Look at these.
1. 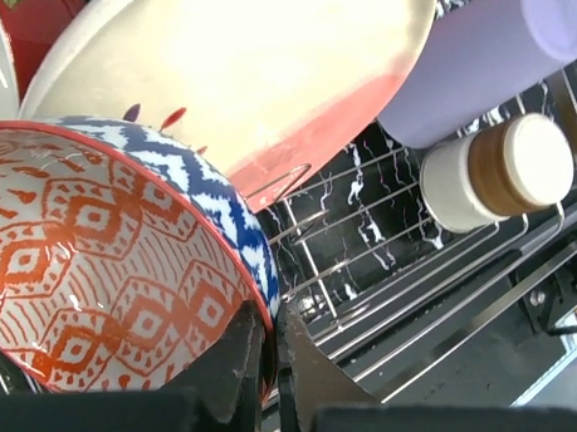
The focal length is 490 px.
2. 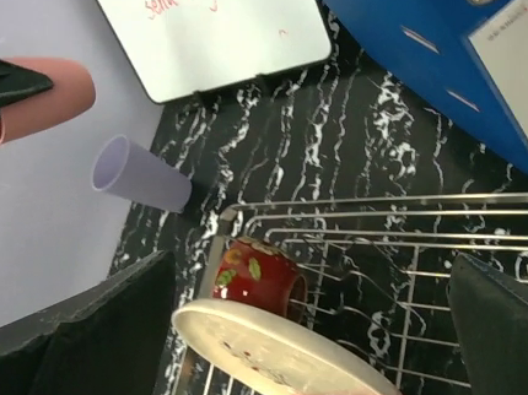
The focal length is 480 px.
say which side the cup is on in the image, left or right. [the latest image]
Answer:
left
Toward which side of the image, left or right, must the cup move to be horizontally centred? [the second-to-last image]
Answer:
left
